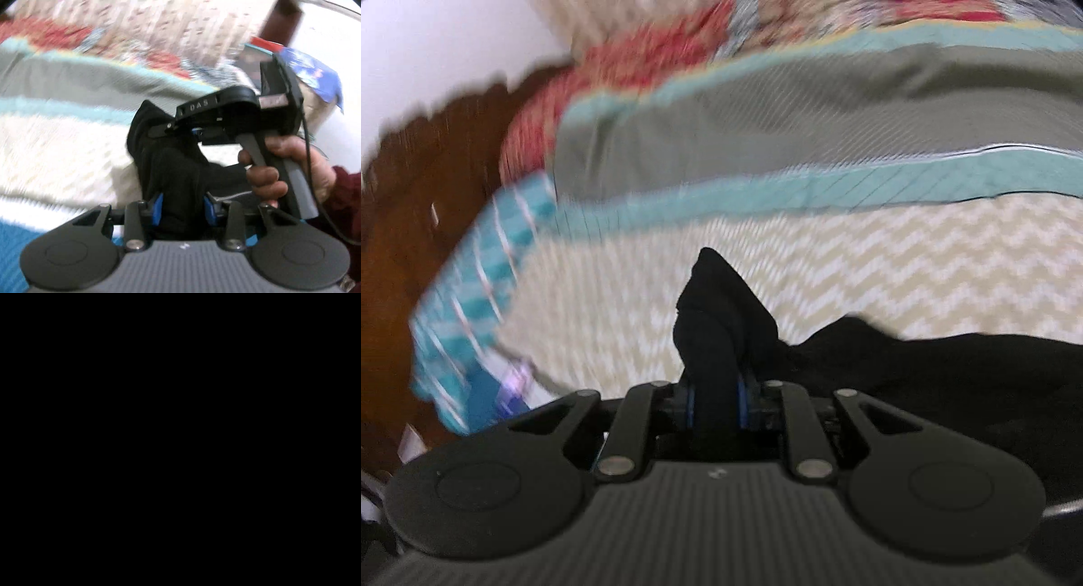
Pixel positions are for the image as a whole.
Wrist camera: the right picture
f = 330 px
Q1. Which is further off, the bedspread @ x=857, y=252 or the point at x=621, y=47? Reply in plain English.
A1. The point at x=621, y=47 is the farther one.

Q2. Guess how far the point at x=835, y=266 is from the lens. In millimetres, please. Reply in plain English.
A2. The point at x=835, y=266 sits about 294 millimetres away.

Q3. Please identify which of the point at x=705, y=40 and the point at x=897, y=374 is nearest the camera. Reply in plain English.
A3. I'd say the point at x=897, y=374.

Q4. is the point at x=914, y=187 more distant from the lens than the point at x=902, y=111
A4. no

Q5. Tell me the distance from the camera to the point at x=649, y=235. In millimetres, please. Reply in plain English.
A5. I'd estimate 491 millimetres.

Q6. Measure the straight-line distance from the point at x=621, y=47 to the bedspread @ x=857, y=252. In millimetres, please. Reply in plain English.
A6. It's about 1136 millimetres.

